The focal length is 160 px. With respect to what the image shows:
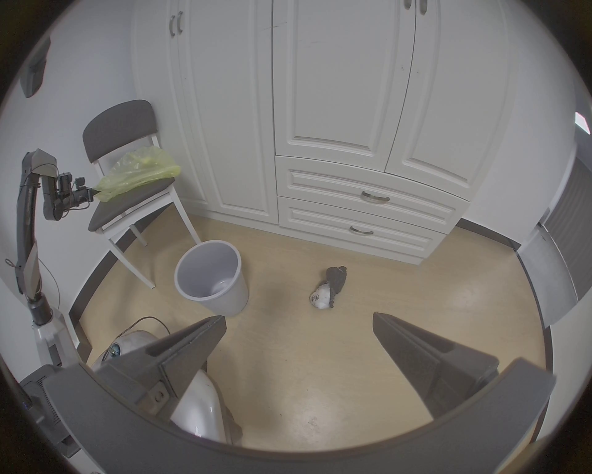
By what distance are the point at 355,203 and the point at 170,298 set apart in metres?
0.93

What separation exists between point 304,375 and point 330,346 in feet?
0.47

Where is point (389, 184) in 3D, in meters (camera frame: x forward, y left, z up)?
(0.506, -0.337, 0.193)

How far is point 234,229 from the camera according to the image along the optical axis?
0.92m

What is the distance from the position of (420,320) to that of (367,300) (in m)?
0.28

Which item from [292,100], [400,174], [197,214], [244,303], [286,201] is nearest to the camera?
[292,100]

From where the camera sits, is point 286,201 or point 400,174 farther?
point 286,201

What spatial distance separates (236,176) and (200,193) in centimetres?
31.5

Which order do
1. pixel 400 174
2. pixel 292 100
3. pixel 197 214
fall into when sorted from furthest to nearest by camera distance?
pixel 197 214 → pixel 400 174 → pixel 292 100

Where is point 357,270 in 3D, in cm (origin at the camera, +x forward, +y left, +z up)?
(74.6, -30.5, -15.8)

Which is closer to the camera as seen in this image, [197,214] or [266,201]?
[266,201]

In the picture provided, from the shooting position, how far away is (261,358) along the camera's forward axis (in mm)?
478

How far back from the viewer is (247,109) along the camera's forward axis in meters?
0.45

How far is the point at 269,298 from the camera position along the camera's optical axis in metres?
0.64

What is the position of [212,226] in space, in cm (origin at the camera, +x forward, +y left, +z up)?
(93.1, 52.1, 7.0)

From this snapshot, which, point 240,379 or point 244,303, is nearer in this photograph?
point 240,379

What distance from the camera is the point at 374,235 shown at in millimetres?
693

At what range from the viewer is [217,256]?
0.58 metres

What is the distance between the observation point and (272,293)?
65.8 centimetres

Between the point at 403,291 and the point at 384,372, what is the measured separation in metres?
0.38

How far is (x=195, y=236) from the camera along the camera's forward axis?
685 millimetres

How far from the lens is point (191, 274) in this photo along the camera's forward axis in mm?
513

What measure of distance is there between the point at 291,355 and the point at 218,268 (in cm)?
44.6
